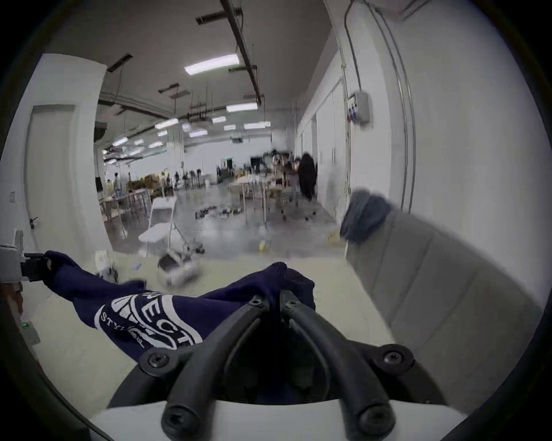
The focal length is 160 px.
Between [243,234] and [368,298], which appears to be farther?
[243,234]

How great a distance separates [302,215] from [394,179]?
2.007 meters

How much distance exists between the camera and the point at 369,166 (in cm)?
152.4

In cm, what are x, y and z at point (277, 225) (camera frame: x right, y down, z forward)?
(1.9, 6.5, 267.7)

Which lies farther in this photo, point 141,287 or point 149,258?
point 149,258

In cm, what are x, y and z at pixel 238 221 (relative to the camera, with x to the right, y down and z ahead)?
(-68.4, 0.9, 289.9)

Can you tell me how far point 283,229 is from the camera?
248.0 cm

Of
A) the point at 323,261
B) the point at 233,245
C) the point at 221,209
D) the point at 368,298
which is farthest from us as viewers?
the point at 221,209

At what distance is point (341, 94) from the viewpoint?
1797 mm

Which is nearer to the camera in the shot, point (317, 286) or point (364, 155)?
point (317, 286)

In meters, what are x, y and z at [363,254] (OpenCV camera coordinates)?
(0.369, 0.140, 0.619)

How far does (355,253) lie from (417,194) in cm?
118.1

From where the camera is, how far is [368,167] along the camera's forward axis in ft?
5.133

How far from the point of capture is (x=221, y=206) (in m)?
3.960

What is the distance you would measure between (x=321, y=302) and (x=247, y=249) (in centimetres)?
149.9

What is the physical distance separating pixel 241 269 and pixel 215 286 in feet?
0.567

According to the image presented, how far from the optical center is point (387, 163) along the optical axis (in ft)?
3.967

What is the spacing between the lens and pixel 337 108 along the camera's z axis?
82.51 inches

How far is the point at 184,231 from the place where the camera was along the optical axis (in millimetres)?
2553

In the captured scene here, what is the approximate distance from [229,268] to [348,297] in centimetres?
57.5

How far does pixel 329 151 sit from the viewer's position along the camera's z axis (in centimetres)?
280.2

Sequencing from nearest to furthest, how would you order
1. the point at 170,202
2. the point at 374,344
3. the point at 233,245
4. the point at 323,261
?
the point at 374,344 → the point at 323,261 → the point at 170,202 → the point at 233,245

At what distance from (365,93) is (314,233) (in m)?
1.934
